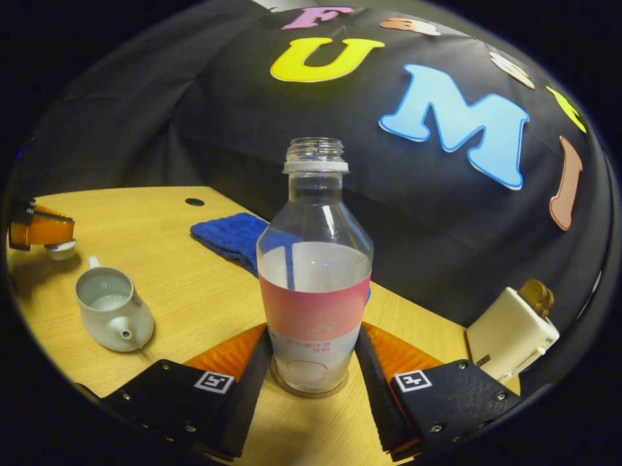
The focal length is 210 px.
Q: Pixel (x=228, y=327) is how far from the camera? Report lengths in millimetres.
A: Roughly 202 millimetres from the viewpoint.
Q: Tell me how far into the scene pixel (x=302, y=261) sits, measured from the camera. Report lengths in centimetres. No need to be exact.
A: It's roughly 9 centimetres from the lens.
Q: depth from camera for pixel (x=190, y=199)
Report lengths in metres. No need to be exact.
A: Somewhere near 0.55 metres.
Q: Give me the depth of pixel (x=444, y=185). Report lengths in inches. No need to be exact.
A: It's 14 inches away.
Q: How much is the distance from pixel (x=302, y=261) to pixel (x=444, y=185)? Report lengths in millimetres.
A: Somewhere around 406 millimetres.
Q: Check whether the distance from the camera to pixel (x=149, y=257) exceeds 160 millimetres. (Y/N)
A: Y
